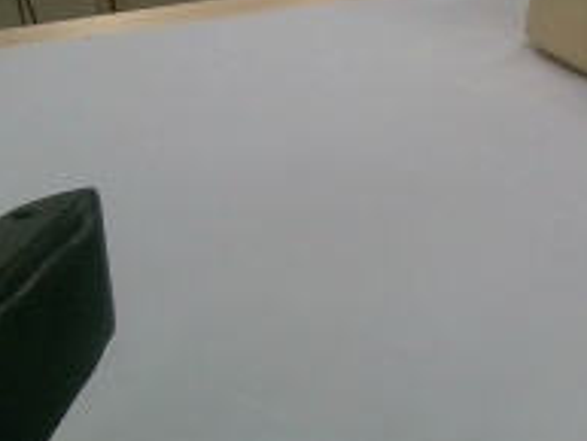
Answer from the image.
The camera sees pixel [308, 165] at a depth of three hundred nine millimetres.
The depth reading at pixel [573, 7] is three hundred seventy-four millimetres.
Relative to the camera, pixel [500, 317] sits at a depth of two hundred thirty-one millimetres.
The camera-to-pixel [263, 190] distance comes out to two hundred ninety-two millimetres.
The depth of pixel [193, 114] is three hundred forty-seven millimetres.
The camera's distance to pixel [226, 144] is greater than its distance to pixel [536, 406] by one hundred twenty-one millimetres.
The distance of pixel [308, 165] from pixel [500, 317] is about one hundred eighteen millimetres.
